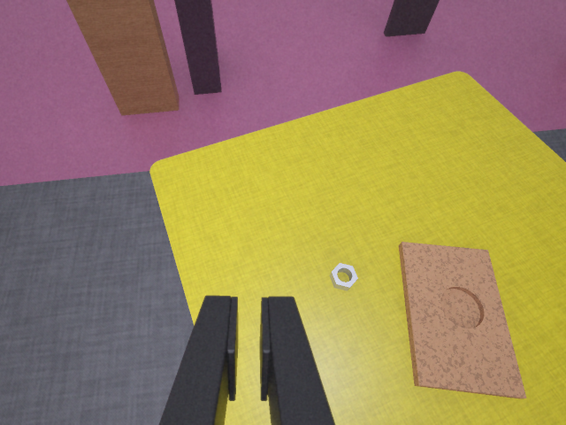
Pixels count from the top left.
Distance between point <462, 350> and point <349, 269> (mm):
99mm
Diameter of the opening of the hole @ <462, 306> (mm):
33mm
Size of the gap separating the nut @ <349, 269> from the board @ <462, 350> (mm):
40mm
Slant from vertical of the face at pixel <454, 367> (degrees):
90°
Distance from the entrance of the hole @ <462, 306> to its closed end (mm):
6mm
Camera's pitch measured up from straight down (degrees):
30°
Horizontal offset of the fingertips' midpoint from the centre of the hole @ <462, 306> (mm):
171mm
